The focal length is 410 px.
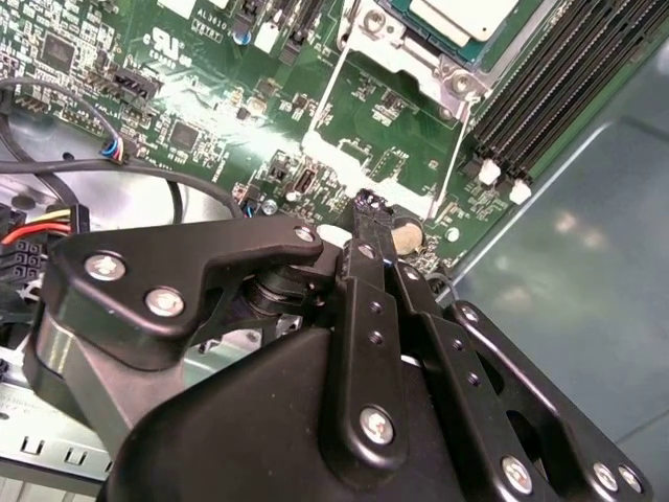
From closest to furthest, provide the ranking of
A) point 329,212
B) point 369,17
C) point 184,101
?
point 369,17 < point 184,101 < point 329,212

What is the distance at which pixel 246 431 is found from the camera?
0.060 metres

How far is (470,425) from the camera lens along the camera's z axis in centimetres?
7.3

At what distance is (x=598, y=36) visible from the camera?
17.6 cm

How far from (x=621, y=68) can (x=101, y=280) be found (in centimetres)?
22.1

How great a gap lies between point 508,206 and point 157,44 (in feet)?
0.612

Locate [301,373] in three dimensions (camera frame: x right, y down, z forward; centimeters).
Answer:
(-0.6, 2.3, 7.5)

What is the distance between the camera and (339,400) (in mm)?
66

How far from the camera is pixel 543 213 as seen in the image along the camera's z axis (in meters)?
0.202

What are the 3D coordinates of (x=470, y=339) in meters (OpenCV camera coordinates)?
(0.038, 0.025, 0.113)

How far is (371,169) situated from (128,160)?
11.6 cm

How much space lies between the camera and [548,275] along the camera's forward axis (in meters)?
0.184

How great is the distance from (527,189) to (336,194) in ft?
0.306

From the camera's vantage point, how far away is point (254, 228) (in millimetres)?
105

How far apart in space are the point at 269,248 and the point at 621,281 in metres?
0.134

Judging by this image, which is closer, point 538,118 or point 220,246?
point 220,246

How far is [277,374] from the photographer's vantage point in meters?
0.072

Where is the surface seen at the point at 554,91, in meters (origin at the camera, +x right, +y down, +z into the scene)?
(0.101, -0.072, 0.187)

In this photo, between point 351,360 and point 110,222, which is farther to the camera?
point 110,222

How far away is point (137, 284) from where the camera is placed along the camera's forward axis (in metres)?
0.070

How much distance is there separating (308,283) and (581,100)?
164 mm

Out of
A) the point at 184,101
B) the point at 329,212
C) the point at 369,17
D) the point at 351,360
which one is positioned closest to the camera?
the point at 351,360

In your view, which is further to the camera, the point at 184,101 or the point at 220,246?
the point at 184,101
